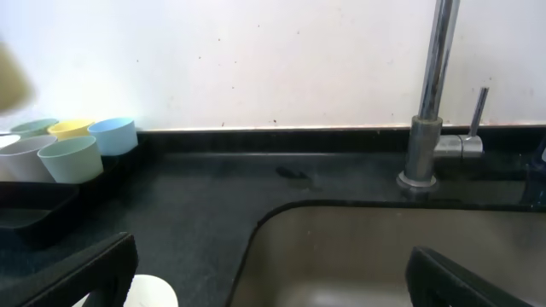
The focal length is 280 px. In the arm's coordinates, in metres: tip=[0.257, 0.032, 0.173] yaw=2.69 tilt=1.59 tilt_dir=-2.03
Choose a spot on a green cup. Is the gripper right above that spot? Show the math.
Green cup: at (70, 158)
Where the gripper would land: below the picture
Offset right in the picture ≈ -0.299 m
Offset up in the picture ≈ 0.273 m
Picture right, in the arm's axes = (cos(yaw), sin(yaw)) = (cos(2.69), sin(2.69)) = (-0.900, 0.436)
Picture up, in the arm's axes = (-sin(yaw), cos(yaw)) = (-0.436, -0.900)
Move = offset right * picture right + offset up * picture up = -0.299 * (-0.900, 0.436) + 0.273 * (-0.436, -0.900) = (0.150, -0.376) m
New position = tip + move = (0.257, 0.032) + (0.150, -0.376) = (0.407, -0.344) m
Distance to move = sqrt(0.150^2 + (-0.376)^2) = 0.405 m
Lined up (within 0.02 m)? 0.405 >= 0.02, so no
